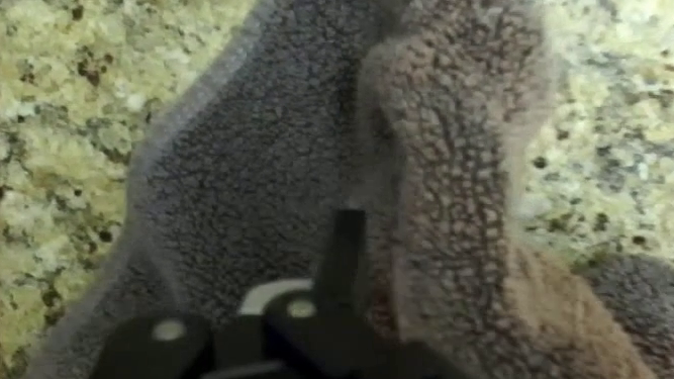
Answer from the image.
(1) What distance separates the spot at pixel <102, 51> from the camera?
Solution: I'd say 246 millimetres.
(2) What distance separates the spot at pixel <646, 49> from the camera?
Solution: I'd say 233 millimetres.
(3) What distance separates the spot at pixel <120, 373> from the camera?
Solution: I'd say 102 millimetres.
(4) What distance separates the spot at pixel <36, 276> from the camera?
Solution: I'd say 275 millimetres.
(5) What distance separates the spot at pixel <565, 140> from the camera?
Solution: I'd say 245 millimetres.
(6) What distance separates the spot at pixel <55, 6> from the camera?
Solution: I'd say 243 millimetres.
